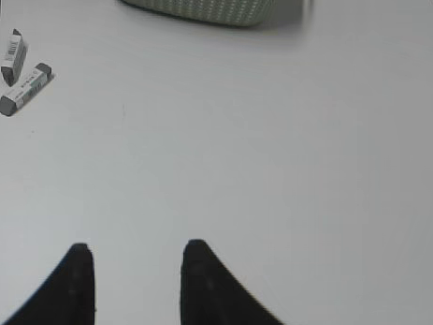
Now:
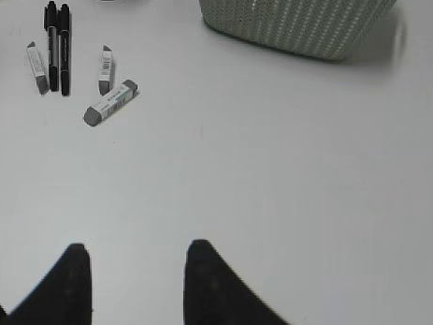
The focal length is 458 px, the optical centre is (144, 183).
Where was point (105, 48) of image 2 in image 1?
[14, 32]
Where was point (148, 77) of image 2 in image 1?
[61, 59]
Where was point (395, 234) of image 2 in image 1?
[315, 193]
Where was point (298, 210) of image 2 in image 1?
[224, 180]
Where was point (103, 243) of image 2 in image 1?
[30, 238]
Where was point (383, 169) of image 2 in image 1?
[301, 130]
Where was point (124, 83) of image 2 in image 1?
[37, 67]
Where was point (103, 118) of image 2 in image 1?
[18, 107]
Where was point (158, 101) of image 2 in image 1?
[75, 83]
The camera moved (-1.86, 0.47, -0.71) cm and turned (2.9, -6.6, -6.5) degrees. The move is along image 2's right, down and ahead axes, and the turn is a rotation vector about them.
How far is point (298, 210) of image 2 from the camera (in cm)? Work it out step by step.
Same point in image 1: (224, 180)
Lens distortion: small
Corrected for the turn = (224, 180) rotated by (-2.9, 6.6, 6.5) degrees = (278, 216)
Shift in x = 278 - 298 = -20 px
Pixels from centre = 278 - 144 = 134 px
Depth = (focal length · move right - pixels from centre · move ahead) / shift = (458 · (-1.86) - 134 · (-0.71)) / (-20) = (-851.88 - (-95.14)) / (-20) = -756.74 / (-20) = 37.8 cm
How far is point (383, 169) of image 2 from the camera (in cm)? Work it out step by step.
Same point in image 1: (301, 130)
Lens distortion: small
Corrected for the turn = (301, 130) rotated by (-2.9, 6.6, 6.5) degrees = (366, 173)
Shift in x = 366 - 383 = -17 px
Pixels from centre = 366 - 144 = 222 px
Depth = (focal length · move right - pixels from centre · move ahead) / shift = (458 · (-1.86) - 222 · (-0.71)) / (-17) = (-851.88 - (-157.62)) / (-17) = -694.26 / (-17) = 40.8 cm
